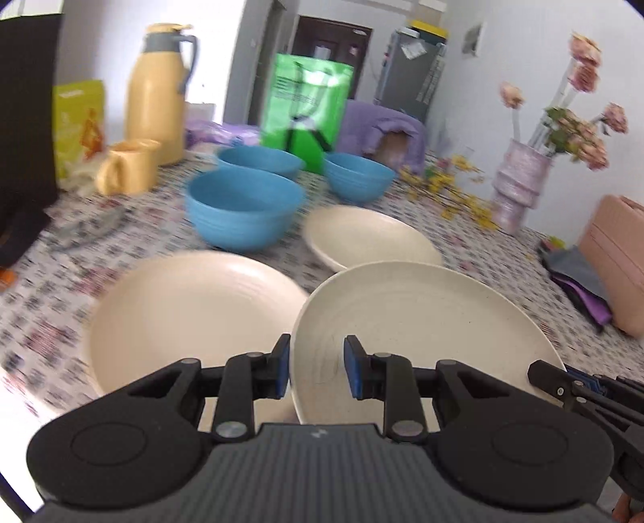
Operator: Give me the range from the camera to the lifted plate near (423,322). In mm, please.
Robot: Approximately 211 mm
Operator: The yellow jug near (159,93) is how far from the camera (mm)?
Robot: Approximately 458 mm
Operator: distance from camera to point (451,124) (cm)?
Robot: Approximately 212.0 cm
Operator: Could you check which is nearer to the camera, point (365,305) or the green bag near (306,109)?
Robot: Point (365,305)
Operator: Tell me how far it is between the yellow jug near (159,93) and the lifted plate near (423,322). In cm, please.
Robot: Approximately 60.5 cm
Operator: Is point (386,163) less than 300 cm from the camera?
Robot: Yes
